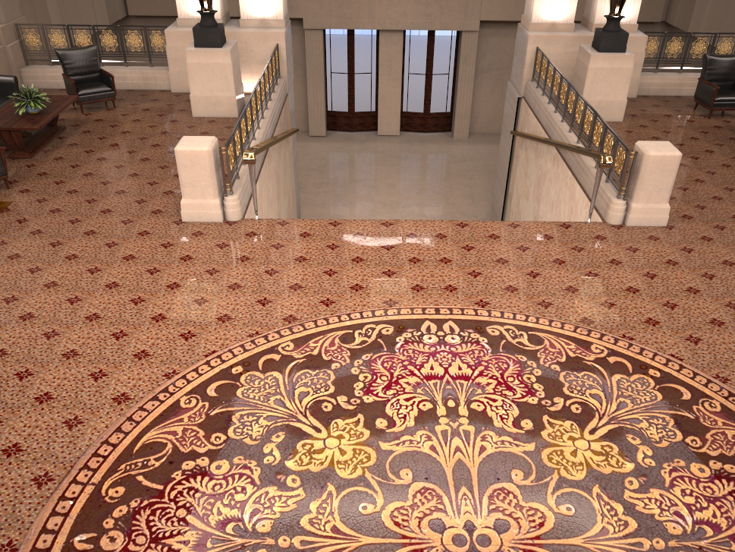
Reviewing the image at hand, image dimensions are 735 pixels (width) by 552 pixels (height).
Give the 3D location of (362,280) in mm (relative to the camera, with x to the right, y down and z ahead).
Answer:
(-50, 47, 6375)

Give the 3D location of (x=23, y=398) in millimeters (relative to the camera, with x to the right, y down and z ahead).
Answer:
(-2520, 893, 4846)

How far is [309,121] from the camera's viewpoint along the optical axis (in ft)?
62.2

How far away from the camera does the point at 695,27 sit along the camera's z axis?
16265mm

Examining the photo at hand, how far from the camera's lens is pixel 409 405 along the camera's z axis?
15.8ft

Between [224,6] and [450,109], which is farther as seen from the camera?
[450,109]

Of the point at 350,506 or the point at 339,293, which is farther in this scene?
the point at 339,293

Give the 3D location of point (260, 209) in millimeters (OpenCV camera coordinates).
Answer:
(-1360, -827, 8675)

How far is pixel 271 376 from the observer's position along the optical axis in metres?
5.10

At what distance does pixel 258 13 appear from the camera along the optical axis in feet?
37.7

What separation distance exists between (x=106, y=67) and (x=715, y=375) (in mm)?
10811

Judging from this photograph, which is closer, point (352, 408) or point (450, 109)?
point (352, 408)

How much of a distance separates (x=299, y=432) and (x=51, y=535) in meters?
1.64

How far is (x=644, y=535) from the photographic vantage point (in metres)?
3.80

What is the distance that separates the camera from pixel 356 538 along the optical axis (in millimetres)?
3769

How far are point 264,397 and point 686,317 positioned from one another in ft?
12.3

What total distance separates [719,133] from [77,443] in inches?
386

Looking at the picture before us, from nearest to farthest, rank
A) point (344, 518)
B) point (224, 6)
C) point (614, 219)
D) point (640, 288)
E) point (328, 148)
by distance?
point (344, 518), point (640, 288), point (614, 219), point (224, 6), point (328, 148)

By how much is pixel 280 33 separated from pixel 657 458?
930 centimetres

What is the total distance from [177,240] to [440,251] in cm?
273

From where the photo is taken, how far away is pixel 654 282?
6.39m

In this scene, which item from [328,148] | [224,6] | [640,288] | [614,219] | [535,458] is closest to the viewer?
[535,458]

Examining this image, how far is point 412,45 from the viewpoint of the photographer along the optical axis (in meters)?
18.4
